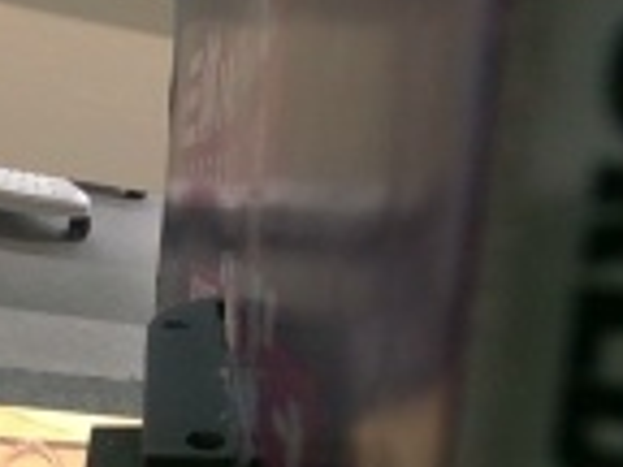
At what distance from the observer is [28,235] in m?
1.91

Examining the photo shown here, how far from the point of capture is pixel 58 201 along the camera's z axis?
1899 mm

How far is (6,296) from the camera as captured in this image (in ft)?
5.47

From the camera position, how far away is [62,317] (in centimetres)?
166.9

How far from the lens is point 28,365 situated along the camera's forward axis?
4.917ft

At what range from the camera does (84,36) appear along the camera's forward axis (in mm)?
1382

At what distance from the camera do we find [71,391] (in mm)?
1471
